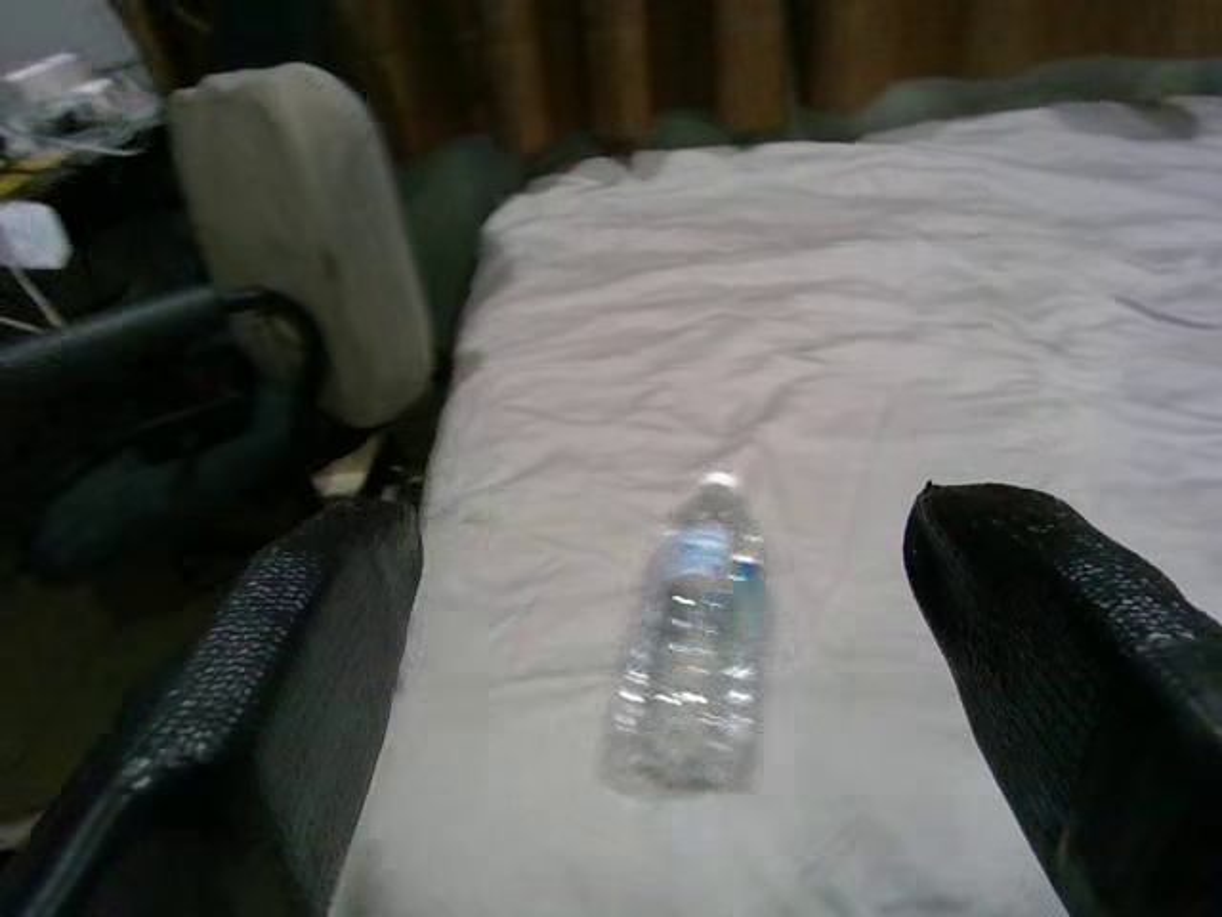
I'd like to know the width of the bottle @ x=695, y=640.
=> 73 mm.
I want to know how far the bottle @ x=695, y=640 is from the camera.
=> 439 mm.
